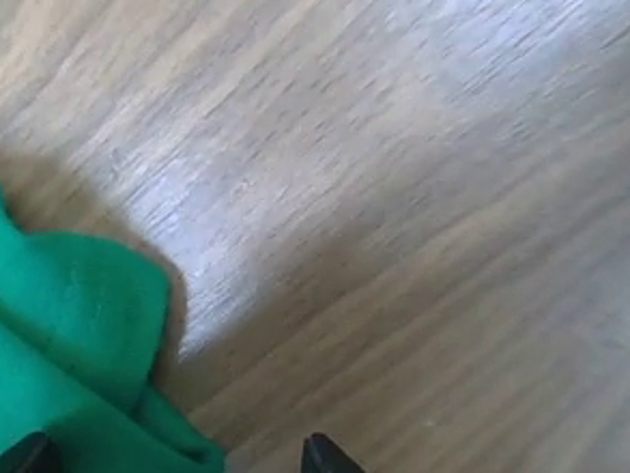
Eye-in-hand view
Camera distance of the spot at pixel x=596, y=112?
Answer:
14.4 cm
Depth to the spot at pixel x=216, y=360, please.
Answer:
15.5 cm
Estimate the camera's range to the spot at pixel x=16, y=282.
Answer:
13.6 cm
Distance of the spot at pixel x=16, y=282 relative to the spot at pixel x=216, y=360?
Answer:
4.0 cm
What's the distance to the spot at pixel x=72, y=314 from the camera position?
Answer:
13.9 cm
How far into the scene is the spot at pixel x=237, y=226, counting from the camera?
Answer:
15.3 cm
What's the depth of the spot at pixel x=287, y=364 in this frame?
Answer:
15.4 cm
Any idea how far the spot at pixel x=72, y=314 is from the spot at pixel x=596, y=112?
Answer:
9.2 cm
